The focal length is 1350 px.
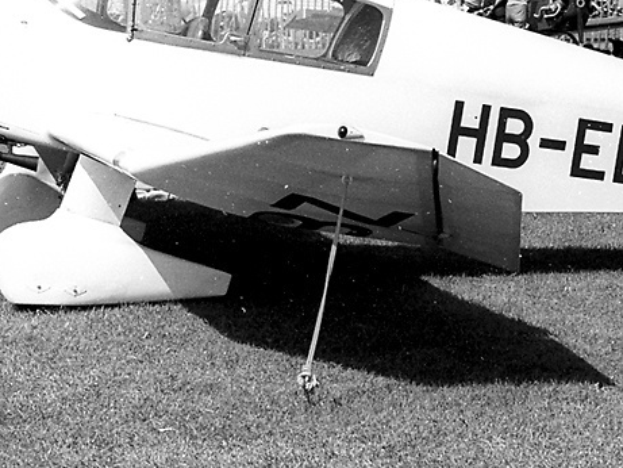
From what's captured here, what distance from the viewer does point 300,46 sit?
693 cm

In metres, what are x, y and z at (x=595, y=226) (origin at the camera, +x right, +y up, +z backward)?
(1.90, 0.05, -8.94)

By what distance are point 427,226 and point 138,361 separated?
147cm

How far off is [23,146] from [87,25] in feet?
4.85

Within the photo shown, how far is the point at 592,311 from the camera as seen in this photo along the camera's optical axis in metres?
6.95

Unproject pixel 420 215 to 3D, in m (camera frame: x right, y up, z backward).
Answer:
(0.45, 0.07, -5.50)

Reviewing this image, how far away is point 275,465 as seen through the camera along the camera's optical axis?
4.96m

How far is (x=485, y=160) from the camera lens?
7.14 m

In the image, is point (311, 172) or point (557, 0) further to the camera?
point (557, 0)

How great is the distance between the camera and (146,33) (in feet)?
22.4

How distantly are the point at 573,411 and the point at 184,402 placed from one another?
5.18ft

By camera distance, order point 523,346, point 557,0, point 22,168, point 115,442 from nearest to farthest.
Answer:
point 115,442
point 523,346
point 22,168
point 557,0

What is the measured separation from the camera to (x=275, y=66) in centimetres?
686

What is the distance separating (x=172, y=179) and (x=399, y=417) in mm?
1389

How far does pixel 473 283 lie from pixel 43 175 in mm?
2583

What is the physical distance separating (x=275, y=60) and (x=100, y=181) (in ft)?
3.55

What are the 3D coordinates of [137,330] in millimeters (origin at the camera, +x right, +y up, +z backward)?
(-822, -453, -6503)

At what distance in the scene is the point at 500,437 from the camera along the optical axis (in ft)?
17.1

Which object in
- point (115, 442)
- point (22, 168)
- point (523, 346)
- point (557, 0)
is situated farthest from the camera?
point (557, 0)

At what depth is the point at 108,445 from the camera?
516 centimetres

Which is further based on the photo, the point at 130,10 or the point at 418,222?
the point at 130,10

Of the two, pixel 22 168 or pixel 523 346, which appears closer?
pixel 523 346

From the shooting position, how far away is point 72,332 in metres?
6.49
